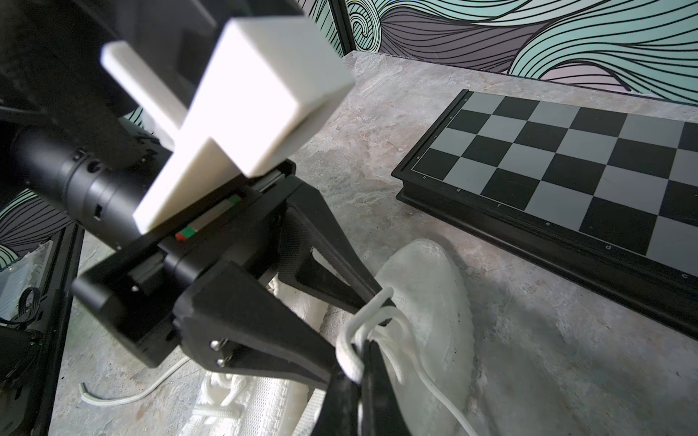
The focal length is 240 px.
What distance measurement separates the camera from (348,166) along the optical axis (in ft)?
1.205

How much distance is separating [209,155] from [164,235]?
0.042m

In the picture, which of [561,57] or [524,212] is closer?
[524,212]

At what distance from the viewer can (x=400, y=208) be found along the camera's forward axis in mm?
291

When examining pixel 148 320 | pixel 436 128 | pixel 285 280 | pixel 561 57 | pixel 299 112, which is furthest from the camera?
pixel 561 57

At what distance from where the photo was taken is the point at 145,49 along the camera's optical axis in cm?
6.1

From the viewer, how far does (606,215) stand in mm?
178

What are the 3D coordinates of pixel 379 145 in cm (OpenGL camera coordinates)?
(3.7, 9.9, -37.4)

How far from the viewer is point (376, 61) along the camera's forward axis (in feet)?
1.846

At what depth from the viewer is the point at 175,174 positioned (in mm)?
75

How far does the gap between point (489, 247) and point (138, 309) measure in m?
0.250

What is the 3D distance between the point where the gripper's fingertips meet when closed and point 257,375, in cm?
5.5

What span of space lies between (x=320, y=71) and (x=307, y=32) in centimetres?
1.2

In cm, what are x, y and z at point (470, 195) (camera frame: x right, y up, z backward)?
(10.3, 1.7, -22.0)

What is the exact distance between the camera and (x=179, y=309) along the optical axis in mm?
84

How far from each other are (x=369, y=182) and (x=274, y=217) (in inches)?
8.64

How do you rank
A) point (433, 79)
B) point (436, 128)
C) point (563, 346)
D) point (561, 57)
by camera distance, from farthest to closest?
point (433, 79) → point (561, 57) → point (436, 128) → point (563, 346)

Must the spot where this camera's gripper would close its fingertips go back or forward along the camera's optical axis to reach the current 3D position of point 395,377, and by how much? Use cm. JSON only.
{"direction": "forward", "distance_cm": 5.1}

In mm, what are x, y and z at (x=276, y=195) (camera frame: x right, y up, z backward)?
(-41, 9, -126)

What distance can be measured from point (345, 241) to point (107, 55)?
0.106 metres

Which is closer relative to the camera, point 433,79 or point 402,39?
point 433,79

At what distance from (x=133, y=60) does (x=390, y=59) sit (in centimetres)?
57.7

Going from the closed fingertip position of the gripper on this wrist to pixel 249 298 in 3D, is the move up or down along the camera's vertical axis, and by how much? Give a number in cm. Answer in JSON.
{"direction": "up", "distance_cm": 2.1}

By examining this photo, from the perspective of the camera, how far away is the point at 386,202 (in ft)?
0.993

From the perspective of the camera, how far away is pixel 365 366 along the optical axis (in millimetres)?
80

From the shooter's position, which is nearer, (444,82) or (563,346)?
(563,346)

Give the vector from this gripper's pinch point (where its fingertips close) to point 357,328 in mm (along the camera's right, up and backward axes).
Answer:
(0, 10, 1)
